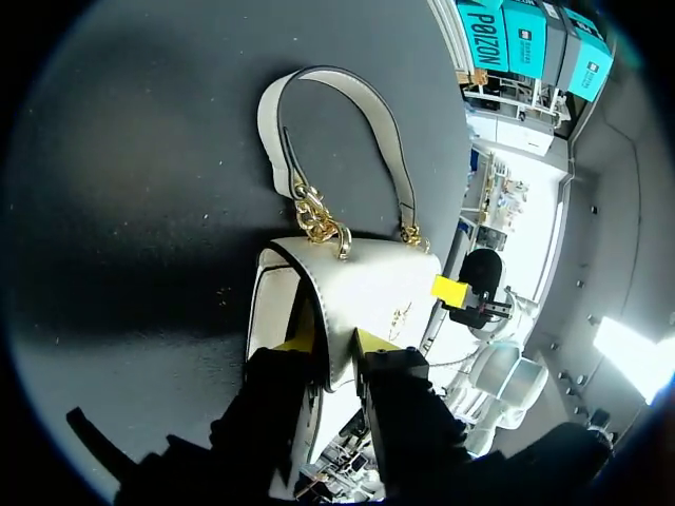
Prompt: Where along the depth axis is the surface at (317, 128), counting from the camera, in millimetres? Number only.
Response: 106

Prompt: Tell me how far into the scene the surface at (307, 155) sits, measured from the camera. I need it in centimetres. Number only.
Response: 10.8

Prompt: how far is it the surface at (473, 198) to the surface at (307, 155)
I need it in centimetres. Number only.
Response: 455.6

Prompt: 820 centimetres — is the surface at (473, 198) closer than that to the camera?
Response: Yes

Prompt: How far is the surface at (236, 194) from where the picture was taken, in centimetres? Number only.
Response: 8.5

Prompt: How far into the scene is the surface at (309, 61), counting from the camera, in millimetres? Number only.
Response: 84

